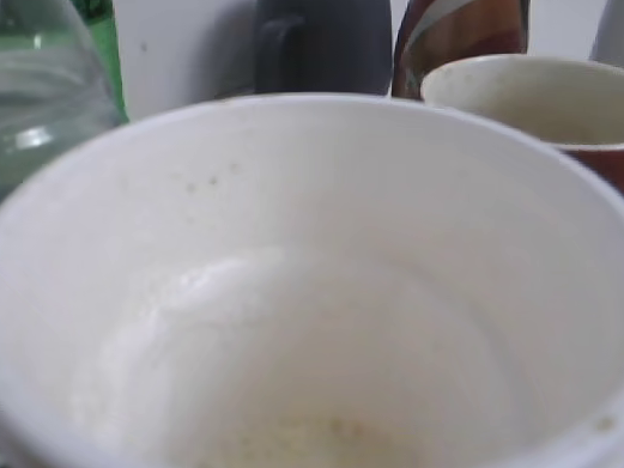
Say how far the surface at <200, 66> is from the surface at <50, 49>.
approximately 290 mm

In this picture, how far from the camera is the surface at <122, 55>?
approximately 354 mm

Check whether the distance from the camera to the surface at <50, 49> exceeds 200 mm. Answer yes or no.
no

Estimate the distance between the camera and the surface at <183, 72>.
approximately 392 mm

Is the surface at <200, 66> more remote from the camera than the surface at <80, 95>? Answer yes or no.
yes

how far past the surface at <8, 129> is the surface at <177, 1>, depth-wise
approximately 256 mm

